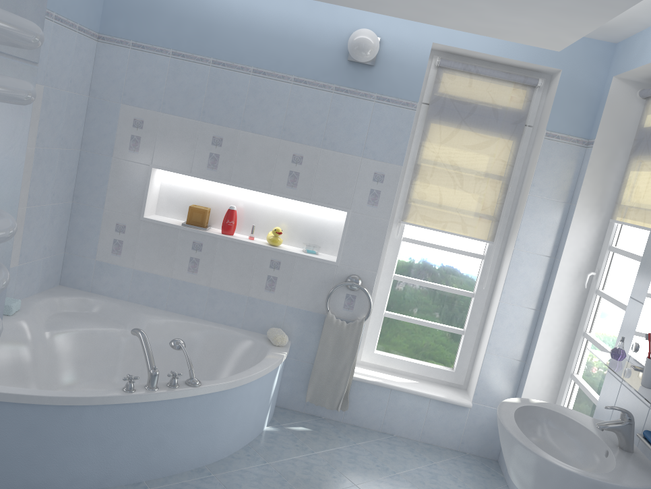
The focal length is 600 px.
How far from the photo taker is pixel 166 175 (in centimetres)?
391

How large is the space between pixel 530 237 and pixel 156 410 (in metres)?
2.32

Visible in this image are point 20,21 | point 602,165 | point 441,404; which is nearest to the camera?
point 20,21

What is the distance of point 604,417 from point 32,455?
7.83 ft

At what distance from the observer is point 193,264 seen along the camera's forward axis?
3.78 meters

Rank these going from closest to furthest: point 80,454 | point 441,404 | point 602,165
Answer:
1. point 80,454
2. point 602,165
3. point 441,404

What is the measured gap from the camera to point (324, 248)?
389 centimetres

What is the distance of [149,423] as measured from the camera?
106 inches

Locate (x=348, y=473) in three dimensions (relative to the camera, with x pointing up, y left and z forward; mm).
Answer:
(-1237, -122, 3230)

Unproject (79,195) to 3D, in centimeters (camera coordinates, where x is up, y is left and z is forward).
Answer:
(31, 156, 378)

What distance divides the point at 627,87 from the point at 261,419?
2769mm

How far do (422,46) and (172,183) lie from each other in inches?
70.5

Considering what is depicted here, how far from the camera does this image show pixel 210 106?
364 cm

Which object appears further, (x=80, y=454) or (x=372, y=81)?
(x=372, y=81)

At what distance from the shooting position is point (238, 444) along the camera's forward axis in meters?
3.20

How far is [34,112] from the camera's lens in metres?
3.16

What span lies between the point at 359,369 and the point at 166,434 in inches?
57.9

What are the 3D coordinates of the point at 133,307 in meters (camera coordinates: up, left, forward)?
(-0.40, 1.21, 3.75)

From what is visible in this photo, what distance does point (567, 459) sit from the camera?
227 centimetres

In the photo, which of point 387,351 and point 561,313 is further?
point 387,351

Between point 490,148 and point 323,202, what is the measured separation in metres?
1.08

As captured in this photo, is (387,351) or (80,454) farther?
(387,351)

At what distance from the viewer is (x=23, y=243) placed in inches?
131
